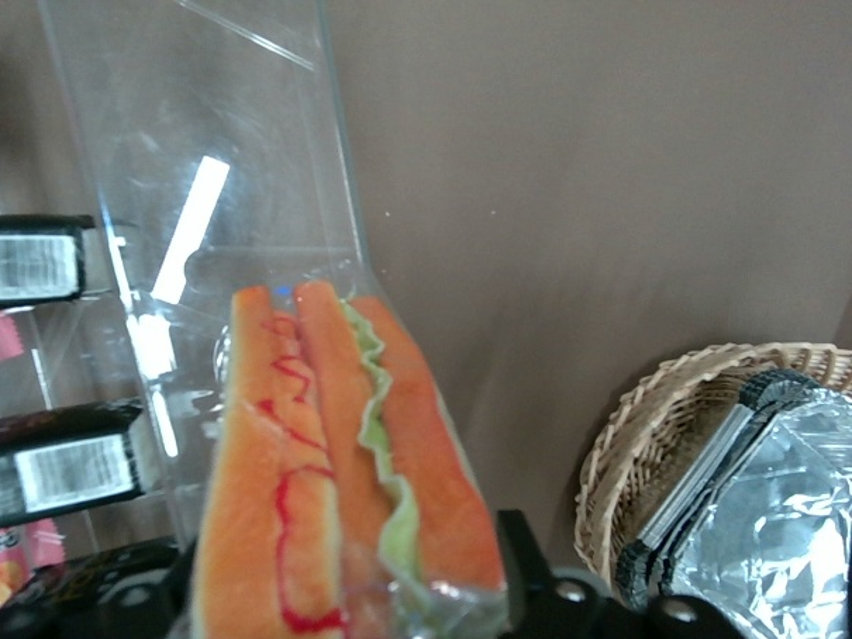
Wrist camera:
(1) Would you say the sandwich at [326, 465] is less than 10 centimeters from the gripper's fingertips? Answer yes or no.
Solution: Yes
